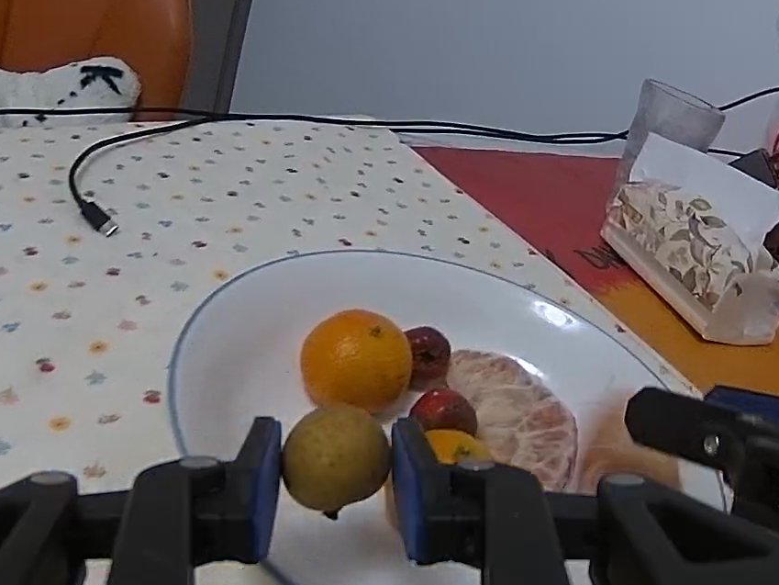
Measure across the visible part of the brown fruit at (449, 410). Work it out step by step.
True size ≈ 2.4 cm
Opposite edges: (412, 406), (475, 413)
Size in the image = √((475 - 412)² + (413 - 406)²) = 63 px
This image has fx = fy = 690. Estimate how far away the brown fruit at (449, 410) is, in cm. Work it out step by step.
Depth = focal length · true size / size in the image = 690 · 2.4 / 63 = 26.3 cm
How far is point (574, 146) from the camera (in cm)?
80.2
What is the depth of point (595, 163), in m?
0.71
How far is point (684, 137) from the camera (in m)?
0.49
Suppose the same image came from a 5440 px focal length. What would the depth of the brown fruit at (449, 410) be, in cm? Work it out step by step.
Depth = focal length · true size / size in the image = 5440 · 2.4 / 63 = 207.2 cm
